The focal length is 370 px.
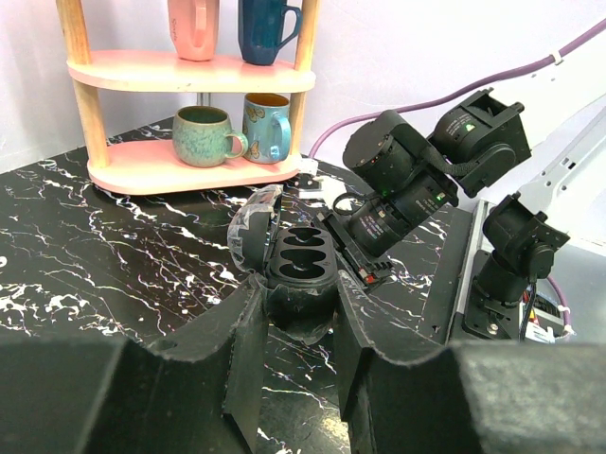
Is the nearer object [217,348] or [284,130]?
[217,348]

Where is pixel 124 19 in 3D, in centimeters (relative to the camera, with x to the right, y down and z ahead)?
(-34.8, -40.9, 70.6)

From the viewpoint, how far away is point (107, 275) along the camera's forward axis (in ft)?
1.538

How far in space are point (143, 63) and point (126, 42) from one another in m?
0.218

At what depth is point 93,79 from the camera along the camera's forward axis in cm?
50.6

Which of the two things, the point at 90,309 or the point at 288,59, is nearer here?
the point at 90,309

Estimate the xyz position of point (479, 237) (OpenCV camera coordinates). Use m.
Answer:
(0.317, 0.013, 0.665)

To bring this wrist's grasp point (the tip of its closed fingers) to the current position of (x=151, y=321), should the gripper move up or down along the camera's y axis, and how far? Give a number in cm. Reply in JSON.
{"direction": "down", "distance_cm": 8.6}

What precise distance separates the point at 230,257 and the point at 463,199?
54.8cm

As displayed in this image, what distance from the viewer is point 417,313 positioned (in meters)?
0.500

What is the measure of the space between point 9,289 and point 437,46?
77.0 cm

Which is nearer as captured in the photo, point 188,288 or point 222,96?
point 188,288

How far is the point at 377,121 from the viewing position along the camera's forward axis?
35.3 cm

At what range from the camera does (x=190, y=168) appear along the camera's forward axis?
2.168 ft

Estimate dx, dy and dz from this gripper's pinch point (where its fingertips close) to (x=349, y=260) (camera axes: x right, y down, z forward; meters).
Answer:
(0.051, 0.013, 0.253)

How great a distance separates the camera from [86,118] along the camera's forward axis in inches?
22.39

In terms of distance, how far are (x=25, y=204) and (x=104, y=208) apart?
11.3 centimetres

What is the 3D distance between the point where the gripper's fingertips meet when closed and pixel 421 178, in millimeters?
262

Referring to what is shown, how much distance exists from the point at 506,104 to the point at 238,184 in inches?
18.04

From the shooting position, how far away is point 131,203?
60.0 cm

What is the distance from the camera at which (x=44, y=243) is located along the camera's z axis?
499 millimetres

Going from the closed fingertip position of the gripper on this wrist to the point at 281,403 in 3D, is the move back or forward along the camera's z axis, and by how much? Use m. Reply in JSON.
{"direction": "forward", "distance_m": 0.220}

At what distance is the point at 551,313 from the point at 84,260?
2.156ft

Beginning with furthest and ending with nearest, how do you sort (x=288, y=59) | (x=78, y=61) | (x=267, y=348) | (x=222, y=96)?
(x=222, y=96) → (x=288, y=59) → (x=78, y=61) → (x=267, y=348)

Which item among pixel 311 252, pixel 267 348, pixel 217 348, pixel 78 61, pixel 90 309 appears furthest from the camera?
pixel 78 61

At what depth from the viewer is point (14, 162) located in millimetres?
629

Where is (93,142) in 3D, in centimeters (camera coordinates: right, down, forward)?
(-34.3, -14.3, 59.4)
